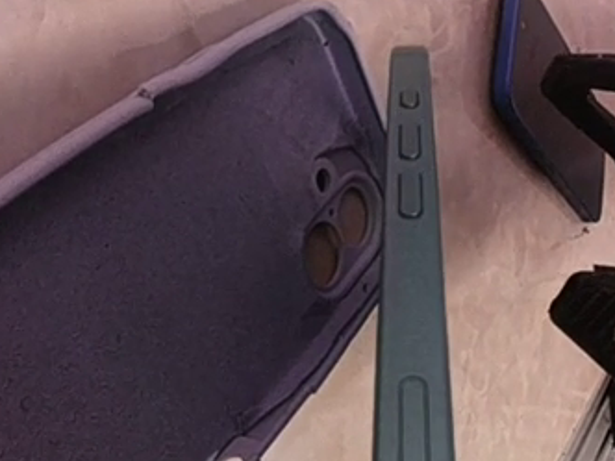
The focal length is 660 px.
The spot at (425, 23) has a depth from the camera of 216mm.
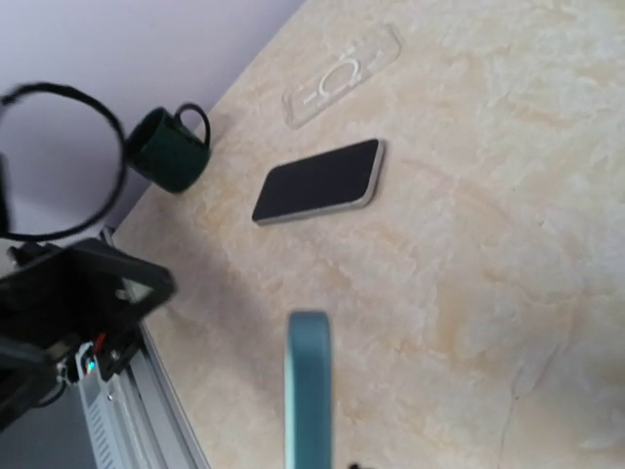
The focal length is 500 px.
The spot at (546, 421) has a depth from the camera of 245mm.
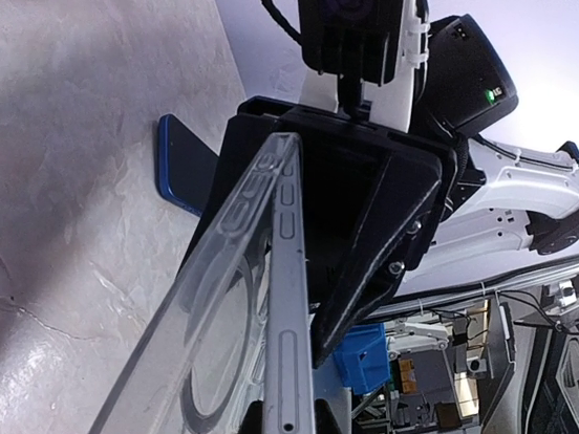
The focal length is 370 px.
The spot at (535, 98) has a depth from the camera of 559mm.
